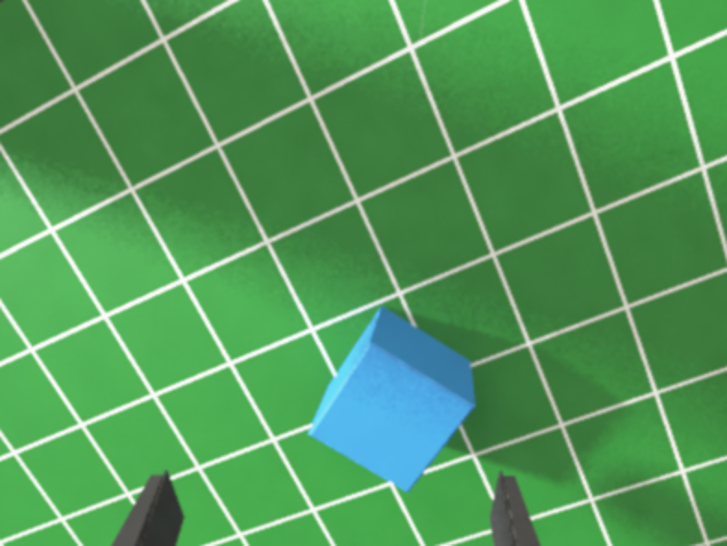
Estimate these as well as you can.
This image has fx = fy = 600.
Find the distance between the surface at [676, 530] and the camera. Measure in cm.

18.7

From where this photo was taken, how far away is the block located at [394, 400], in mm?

154

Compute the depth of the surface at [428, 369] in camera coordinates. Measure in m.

0.156

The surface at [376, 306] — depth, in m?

0.182

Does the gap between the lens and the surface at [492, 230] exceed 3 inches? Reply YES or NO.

YES

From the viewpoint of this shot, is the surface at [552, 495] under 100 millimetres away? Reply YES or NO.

NO

